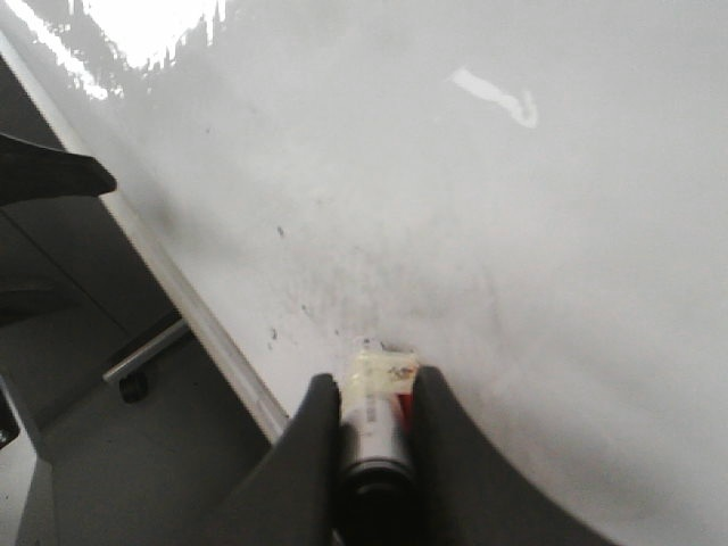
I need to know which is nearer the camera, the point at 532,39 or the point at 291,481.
the point at 291,481

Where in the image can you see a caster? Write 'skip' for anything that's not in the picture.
135,386

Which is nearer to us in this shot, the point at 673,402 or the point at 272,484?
the point at 272,484

